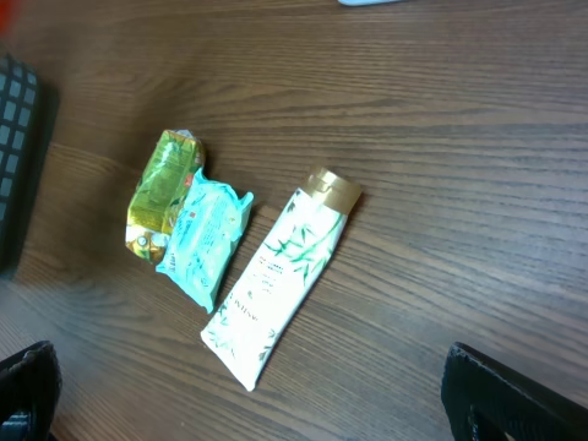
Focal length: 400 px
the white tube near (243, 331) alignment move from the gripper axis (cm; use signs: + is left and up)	0.7, -17.4
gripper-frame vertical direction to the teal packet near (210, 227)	down
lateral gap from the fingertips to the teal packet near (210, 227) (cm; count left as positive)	4.2
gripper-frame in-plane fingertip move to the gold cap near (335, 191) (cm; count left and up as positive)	-6.9, -4.3
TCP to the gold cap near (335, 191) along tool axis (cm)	23.3
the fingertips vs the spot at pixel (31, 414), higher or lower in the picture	higher
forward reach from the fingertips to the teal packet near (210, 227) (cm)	29.5
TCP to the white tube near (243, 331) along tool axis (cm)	21.7
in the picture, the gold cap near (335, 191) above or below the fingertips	above
